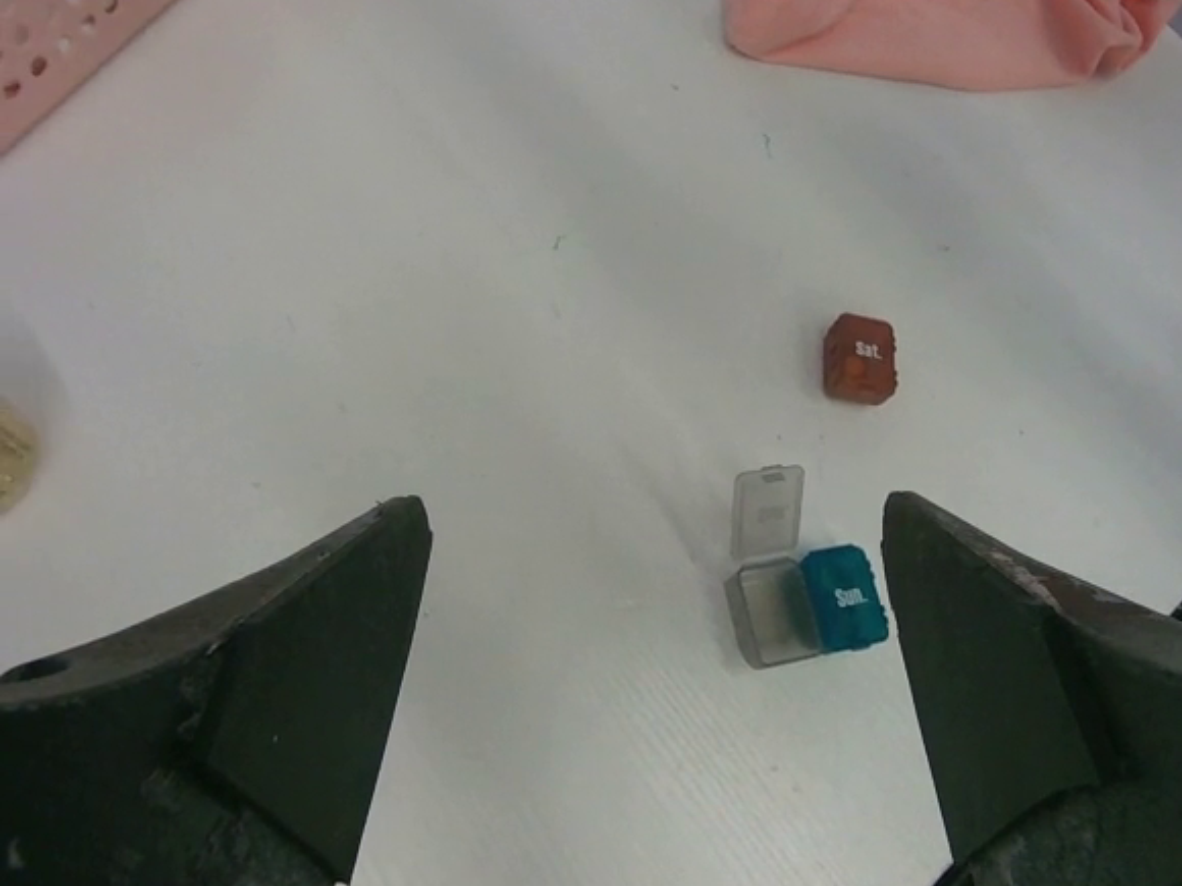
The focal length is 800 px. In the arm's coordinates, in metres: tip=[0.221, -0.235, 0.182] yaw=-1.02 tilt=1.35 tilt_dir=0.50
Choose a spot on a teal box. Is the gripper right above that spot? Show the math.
Teal box: pixel (844, 597)
Spot straight below the gripper: (560, 658)
Offset right in the image ≈ 0.106 m
Offset up in the image ≈ 0.022 m
Image right, in the arm's axes = (cos(yaw), sin(yaw)) = (cos(-1.02), sin(-1.02)) = (0.523, -0.852)
Image up, in the arm's axes = (-sin(yaw), cos(yaw)) = (0.852, 0.523)
Move = offset right × image right + offset up × image up = 0.106 × (0.523, -0.852) + 0.022 × (0.852, 0.523) = (0.074, -0.079) m
Goal = tip + move = (0.221, -0.235) + (0.074, -0.079) = (0.295, -0.314) m
Distance to move = √(0.074² + (-0.079)²) = 0.108 m
Lined up (within 0.02 m)? 0.108 ≥ 0.02, so no
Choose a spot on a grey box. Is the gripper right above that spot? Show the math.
Grey box: pixel (765, 583)
Spot straight below the gripper: (560, 658)
Offset right in the image ≈ 0.075 m
Offset up in the image ≈ 0.027 m
Image right, in the arm's axes = (cos(yaw), sin(yaw)) = (cos(-1.02), sin(-1.02)) = (0.523, -0.852)
Image up, in the arm's axes = (-sin(yaw), cos(yaw)) = (0.852, 0.523)
Move = offset right × image right + offset up × image up = 0.075 × (0.523, -0.852) + 0.027 × (0.852, 0.523) = (0.062, -0.050) m
Goal = tip + move = (0.221, -0.235) + (0.062, -0.050) = (0.283, -0.285) m
Distance to move = √(0.062² + (-0.050)²) = 0.080 m
Lined up (within 0.02 m)? 0.080 ≥ 0.02, so no
